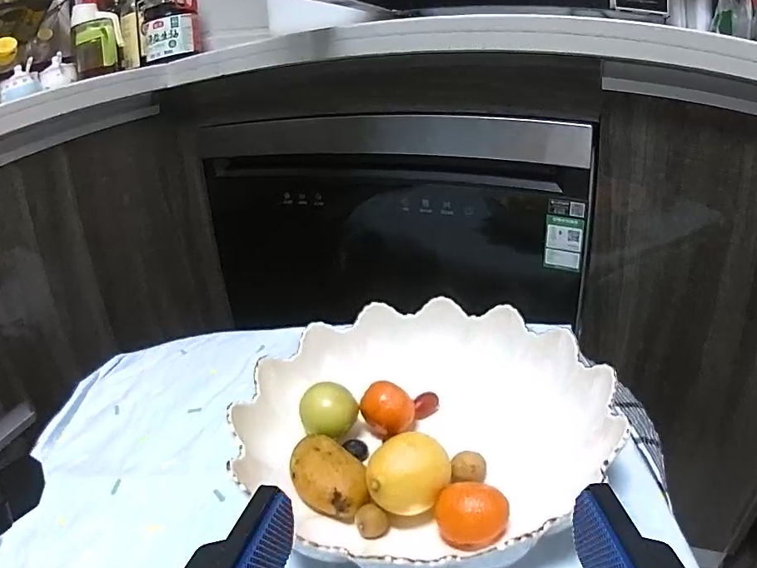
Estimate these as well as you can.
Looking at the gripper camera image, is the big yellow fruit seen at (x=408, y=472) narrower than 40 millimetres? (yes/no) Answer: No.
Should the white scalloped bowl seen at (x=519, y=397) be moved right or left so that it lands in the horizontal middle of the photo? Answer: Left.
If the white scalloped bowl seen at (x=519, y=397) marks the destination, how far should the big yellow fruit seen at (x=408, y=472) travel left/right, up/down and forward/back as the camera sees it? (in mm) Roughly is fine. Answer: 88 millimetres to the right, 38 millimetres up and 116 millimetres forward.
